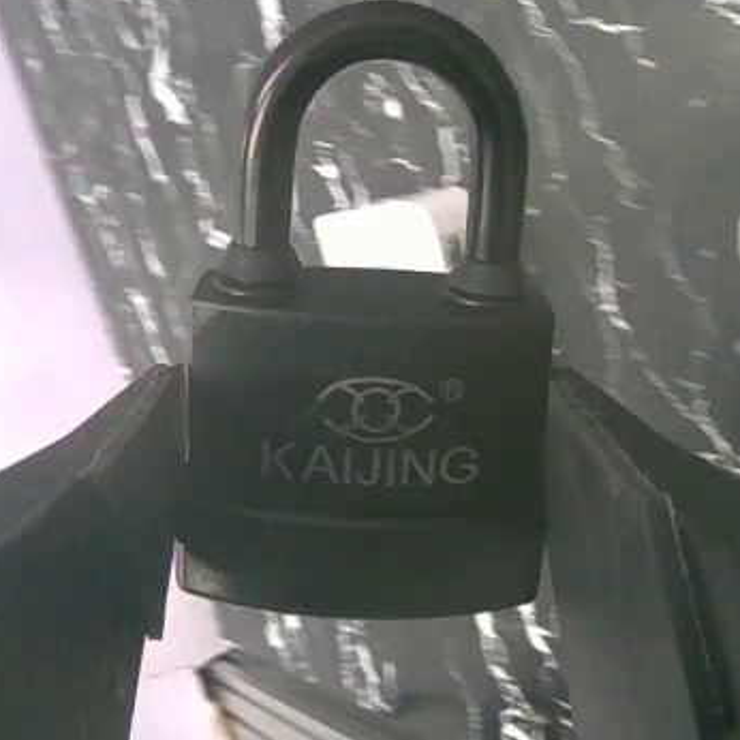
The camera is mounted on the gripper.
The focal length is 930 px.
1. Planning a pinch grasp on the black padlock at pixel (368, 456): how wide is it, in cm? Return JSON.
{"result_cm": 5.1}
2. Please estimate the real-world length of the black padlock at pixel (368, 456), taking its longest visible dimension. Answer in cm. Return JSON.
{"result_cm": 9.0}
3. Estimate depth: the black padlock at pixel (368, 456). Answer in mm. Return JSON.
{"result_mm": 132}
